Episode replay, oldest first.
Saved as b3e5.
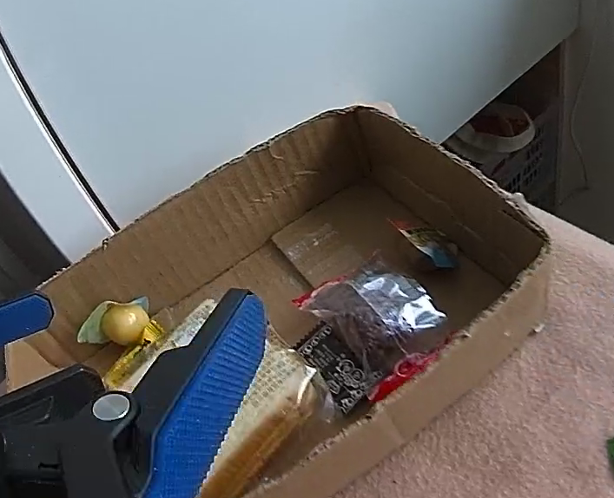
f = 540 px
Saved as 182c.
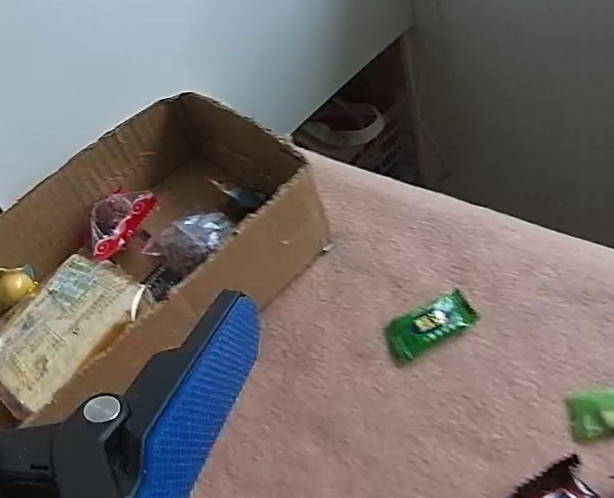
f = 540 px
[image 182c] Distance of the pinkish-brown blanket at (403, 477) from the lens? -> 22.9cm.
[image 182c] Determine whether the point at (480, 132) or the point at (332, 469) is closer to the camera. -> The point at (332, 469).
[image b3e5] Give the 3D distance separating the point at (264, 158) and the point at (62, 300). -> 15.0cm.
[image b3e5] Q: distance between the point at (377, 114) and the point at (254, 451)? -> 19.3cm.
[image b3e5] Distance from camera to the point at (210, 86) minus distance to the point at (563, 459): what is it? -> 14.9cm.
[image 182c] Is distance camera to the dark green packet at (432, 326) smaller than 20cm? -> No.
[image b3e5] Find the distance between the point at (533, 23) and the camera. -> 55.1cm.
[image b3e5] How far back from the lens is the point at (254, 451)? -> 22.7cm.
